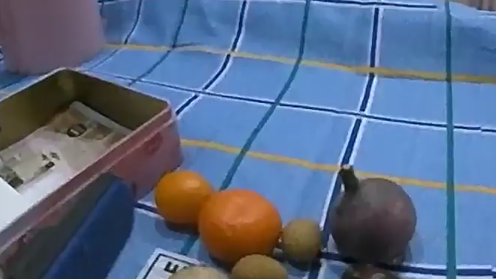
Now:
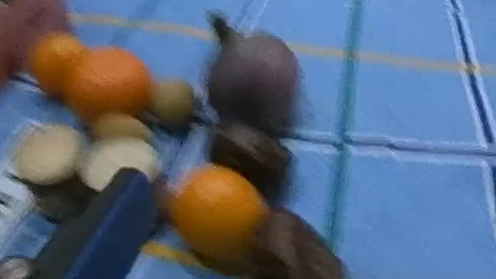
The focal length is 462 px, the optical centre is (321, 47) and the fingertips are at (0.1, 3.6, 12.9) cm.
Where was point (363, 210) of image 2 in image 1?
out of view
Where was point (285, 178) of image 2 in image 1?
out of view
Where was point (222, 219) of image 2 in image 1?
out of view
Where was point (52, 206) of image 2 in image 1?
out of view
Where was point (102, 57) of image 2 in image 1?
[232, 198]
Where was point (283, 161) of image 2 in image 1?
out of view
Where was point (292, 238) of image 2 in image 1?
out of view
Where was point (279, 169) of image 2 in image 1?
out of view
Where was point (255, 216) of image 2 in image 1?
out of view
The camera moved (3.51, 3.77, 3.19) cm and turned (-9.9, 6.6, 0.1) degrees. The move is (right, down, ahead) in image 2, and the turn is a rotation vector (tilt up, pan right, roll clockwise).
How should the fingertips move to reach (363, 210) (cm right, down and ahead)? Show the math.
Same point in image 1: out of view, so can't triangulate
Depth ≈ 18.8 cm
Right of the camera ≈ 1.8 cm
Down from the camera ≈ 6.9 cm
From the fingertips = (right, down, depth) - fingertips = (1.8, 6.9, 18.8) - (0.1, 3.6, 12.9) = (1.7, 3.3, 5.9) cm
Would closing now pinch that exact spot? no
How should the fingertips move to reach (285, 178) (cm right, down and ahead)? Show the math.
Same point in image 1: out of view, so can't triangulate
Depth ≈ 18.7 cm
Right of the camera ≈ -1.5 cm
Down from the camera ≈ 5.5 cm
From the fingertips = (right, down, depth) - fingertips = (-1.5, 5.5, 18.7) - (0.1, 3.6, 12.9) = (-1.6, 1.9, 5.8) cm
Would closing now pinch that exact spot? no
